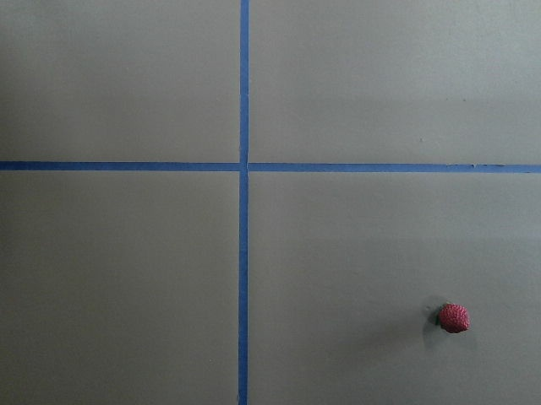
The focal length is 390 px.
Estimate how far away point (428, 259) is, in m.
0.446
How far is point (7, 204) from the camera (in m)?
0.434
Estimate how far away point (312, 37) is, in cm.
46.2
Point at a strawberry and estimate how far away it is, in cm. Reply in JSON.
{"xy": [453, 316], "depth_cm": 41.3}
